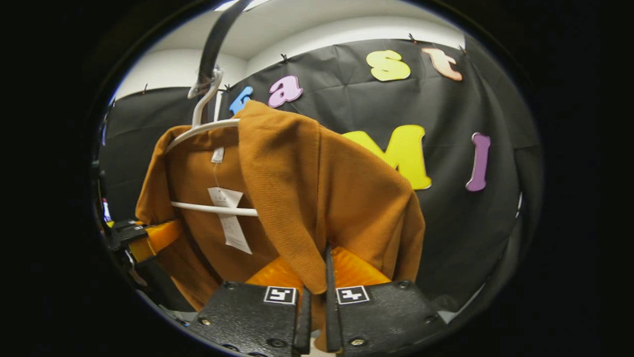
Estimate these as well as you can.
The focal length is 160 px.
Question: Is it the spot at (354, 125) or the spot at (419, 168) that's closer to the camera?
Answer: the spot at (419, 168)

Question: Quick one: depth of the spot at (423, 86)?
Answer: 43.0 cm

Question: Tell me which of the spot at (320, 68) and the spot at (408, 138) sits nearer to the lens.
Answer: the spot at (408, 138)

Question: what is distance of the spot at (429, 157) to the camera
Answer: 48.3 cm

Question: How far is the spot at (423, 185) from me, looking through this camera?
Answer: 51.0 cm

